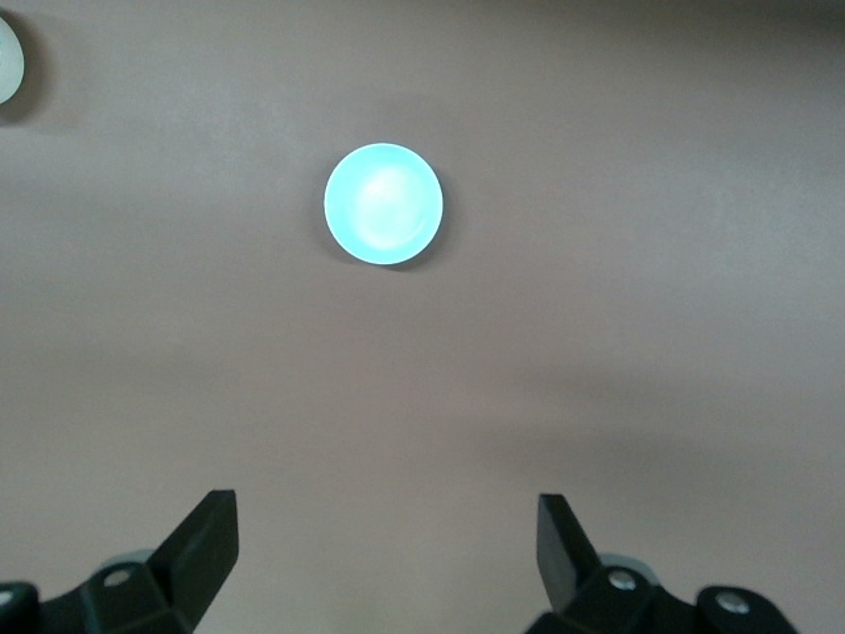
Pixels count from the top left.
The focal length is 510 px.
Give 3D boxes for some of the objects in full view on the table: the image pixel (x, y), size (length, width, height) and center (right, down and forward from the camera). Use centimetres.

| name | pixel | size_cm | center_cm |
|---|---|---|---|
| light blue bowl | [383, 202] | [12.0, 11.8, 2.6] | [-4.0, -11.7, 54.2] |

